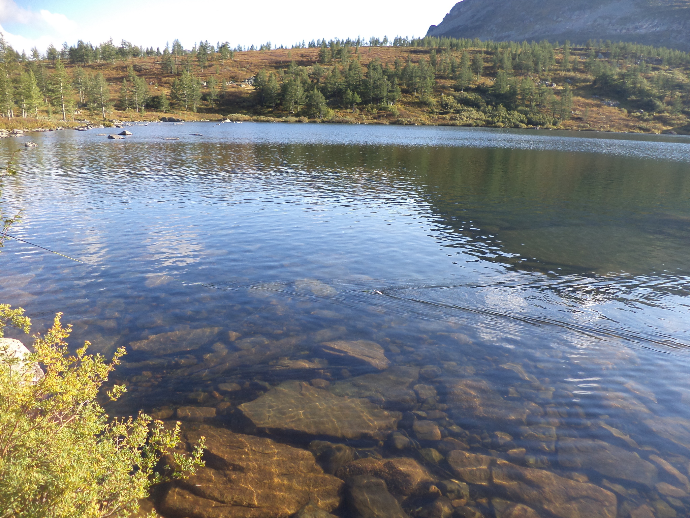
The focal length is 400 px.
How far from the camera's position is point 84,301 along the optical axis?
49.5ft

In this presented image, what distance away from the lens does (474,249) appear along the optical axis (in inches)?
917

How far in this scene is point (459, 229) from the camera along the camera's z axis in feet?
90.2

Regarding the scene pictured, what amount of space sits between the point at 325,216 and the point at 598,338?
63.9ft

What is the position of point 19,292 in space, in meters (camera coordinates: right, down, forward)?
(-12.62, 1.30, 15.48)

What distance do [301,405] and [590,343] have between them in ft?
33.5

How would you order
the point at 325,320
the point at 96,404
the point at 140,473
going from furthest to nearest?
the point at 325,320, the point at 96,404, the point at 140,473

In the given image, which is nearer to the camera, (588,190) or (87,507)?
(87,507)

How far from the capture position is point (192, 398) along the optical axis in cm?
1038

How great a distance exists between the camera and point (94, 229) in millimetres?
23984

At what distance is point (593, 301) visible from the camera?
16.8 m

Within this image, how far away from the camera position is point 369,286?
17.7 metres

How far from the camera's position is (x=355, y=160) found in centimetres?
5938

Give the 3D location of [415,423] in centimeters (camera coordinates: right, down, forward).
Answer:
(175, 406, 987)

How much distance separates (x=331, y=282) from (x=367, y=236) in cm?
764

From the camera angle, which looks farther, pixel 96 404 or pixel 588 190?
pixel 588 190

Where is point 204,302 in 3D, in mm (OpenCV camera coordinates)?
(-5534, 1703, 15719)

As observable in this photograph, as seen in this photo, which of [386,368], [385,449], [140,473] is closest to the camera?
[140,473]

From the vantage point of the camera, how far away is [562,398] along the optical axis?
10930 millimetres

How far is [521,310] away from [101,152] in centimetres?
6204

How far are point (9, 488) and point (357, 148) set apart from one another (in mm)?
73767

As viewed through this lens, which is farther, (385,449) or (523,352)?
(523,352)

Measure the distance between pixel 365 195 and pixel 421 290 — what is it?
2137 cm
